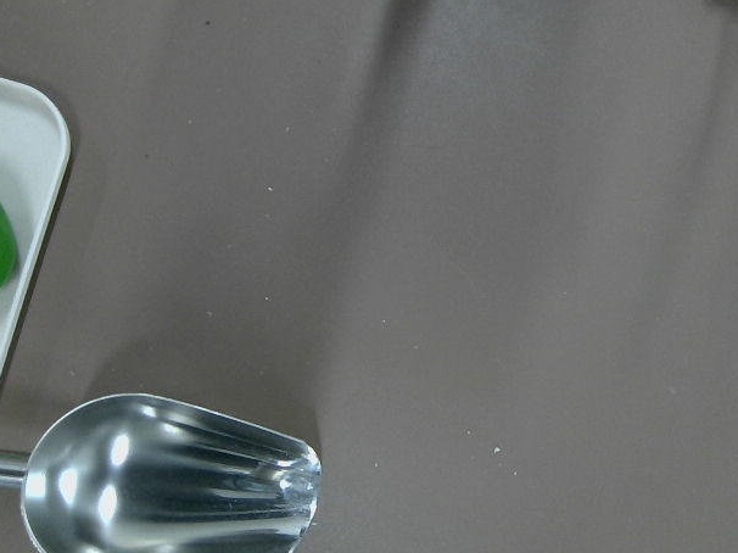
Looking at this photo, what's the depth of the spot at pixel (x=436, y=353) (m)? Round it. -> approx. 0.33 m
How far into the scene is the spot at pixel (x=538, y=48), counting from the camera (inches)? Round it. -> approx. 13 in
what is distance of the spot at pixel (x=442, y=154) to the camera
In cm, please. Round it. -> approx. 33 cm
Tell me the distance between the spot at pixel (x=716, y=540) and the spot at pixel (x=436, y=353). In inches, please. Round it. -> approx. 8 in
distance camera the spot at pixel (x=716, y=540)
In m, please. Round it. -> approx. 0.33 m
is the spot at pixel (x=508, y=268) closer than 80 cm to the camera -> yep
